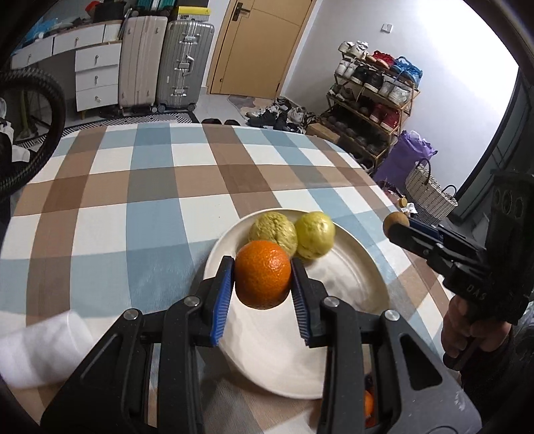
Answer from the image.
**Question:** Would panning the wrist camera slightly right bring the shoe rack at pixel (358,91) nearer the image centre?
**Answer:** Yes.

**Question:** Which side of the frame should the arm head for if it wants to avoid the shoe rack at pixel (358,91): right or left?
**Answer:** Left.

